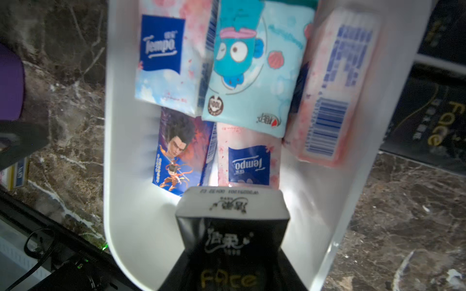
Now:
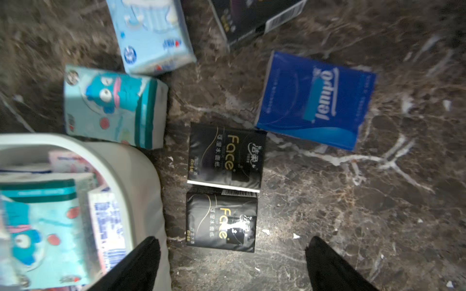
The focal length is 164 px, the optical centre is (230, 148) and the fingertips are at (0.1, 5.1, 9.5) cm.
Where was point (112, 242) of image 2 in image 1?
[334, 89]
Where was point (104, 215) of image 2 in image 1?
[343, 47]
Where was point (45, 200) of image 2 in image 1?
[287, 1]
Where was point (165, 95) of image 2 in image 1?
out of view
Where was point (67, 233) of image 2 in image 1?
[295, 55]
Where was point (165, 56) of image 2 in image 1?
out of view
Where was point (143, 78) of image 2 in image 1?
out of view
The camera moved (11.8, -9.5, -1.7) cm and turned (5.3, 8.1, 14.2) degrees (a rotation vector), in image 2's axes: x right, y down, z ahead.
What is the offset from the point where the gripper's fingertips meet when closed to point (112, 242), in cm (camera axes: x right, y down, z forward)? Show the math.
Match in image 1: (334, 89)
Lens distortion: small
Corrected for the turn = (334, 89) rotated by (-5.3, -8.1, -14.2) degrees = (288, 90)
Disparity in x = 288 - 112 = 176 px
Pixels from centre = 288 - 230 = 58 px
Depth = (focal length · move right - pixels from centre · move ahead) / disparity = (164 · 11.8 - 58 · (-1.7)) / 176 = (1935.2 - (-98.6)) / 176 = 2033.8 / 176 = 11.6 cm
Right of the camera ≈ -8.4 cm
Down from the camera ≈ 6.2 cm
From the fingertips = (right, down, depth) - fingertips = (-8.4, 6.2, 11.6) - (0.1, 5.1, 9.5) = (-8.5, 1.1, 2.1) cm
Between the fingers? no
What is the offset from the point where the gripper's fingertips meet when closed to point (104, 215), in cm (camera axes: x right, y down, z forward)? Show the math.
Match in image 1: (343, 47)
Lens distortion: small
Corrected for the turn = (343, 47) rotated by (-5.3, -8.1, -14.2) degrees = (285, 54)
Disparity in x = 285 - 104 = 181 px
Pixels from centre = 285 - 230 = 55 px
Depth = (focal length · move right - pixels from centre · move ahead) / disparity = (164 · 11.8 - 55 · (-1.7)) / 181 = (1935.2 - (-93.5)) / 181 = 2028.7 / 181 = 11.2 cm
Right of the camera ≈ -8.7 cm
Down from the camera ≈ 4.3 cm
From the fingertips = (right, down, depth) - fingertips = (-8.7, 4.3, 11.2) - (0.1, 5.1, 9.5) = (-8.8, -0.8, 1.7) cm
Between the fingers? no
